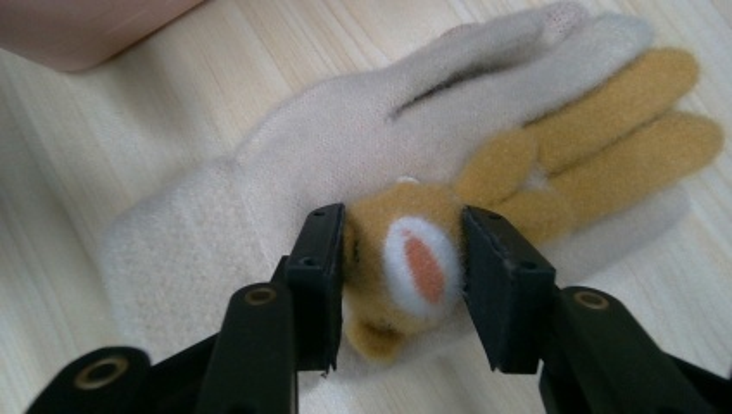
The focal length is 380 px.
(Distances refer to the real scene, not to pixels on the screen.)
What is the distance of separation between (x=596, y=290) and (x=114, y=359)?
0.258 ft

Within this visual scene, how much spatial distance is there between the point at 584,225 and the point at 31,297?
0.21 metres

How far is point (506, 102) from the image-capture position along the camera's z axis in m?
0.10

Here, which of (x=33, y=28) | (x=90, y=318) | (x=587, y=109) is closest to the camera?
(x=587, y=109)

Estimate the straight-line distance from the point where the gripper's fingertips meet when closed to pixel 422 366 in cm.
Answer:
6.2

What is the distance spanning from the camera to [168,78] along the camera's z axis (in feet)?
0.53

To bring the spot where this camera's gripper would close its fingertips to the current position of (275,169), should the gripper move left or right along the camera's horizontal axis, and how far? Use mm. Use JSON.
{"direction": "left", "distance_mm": 33}

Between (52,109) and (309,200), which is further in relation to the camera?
(52,109)

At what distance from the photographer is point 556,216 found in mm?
90

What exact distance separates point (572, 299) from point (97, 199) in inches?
6.99

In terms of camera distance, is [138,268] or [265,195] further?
[138,268]

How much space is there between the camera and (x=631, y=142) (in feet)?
0.32

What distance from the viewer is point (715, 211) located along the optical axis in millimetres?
139

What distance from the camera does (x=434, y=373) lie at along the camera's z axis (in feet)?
0.46

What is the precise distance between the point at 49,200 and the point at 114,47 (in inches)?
2.81

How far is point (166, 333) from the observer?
14.7 centimetres

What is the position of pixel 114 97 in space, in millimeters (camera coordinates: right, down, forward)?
(-110, -48, 163)

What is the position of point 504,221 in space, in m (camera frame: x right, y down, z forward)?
(0.031, 0.003, 0.082)

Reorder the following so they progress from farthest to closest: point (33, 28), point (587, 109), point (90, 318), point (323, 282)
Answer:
point (90, 318), point (33, 28), point (587, 109), point (323, 282)

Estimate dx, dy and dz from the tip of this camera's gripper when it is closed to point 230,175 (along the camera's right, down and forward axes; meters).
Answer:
(-0.056, -0.018, 0.019)

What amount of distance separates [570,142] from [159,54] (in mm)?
166

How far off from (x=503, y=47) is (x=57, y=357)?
0.656ft

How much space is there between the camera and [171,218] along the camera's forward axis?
147 millimetres

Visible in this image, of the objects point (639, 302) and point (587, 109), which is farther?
point (639, 302)

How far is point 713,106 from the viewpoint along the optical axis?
143 mm

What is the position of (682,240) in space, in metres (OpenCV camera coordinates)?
(0.118, 0.013, 0.138)

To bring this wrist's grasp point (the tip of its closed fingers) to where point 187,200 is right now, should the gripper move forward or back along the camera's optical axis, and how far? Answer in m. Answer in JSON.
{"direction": "forward", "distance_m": 0.031}
